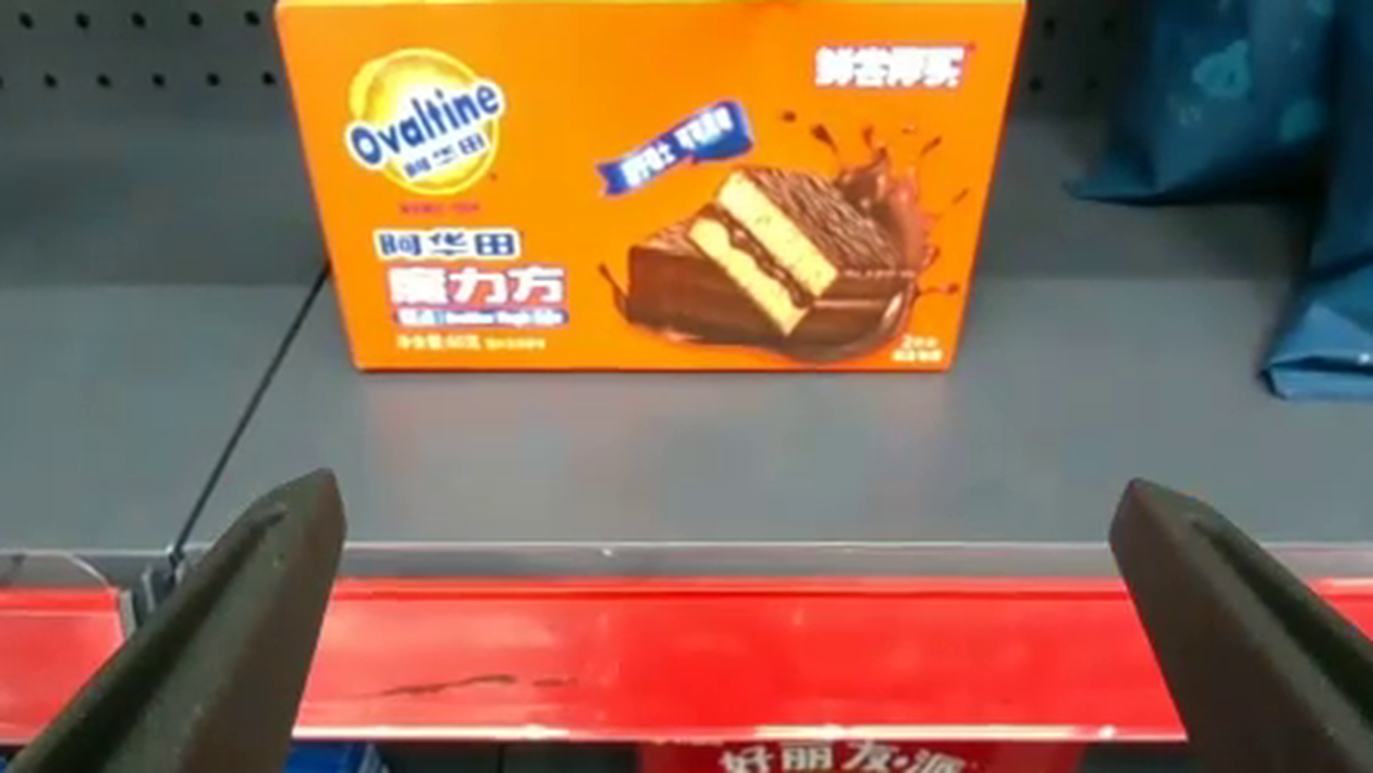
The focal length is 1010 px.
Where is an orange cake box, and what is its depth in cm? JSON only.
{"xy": [651, 174], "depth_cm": 27.3}
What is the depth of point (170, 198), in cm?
39.7
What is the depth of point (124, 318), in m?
0.326
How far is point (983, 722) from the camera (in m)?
0.254
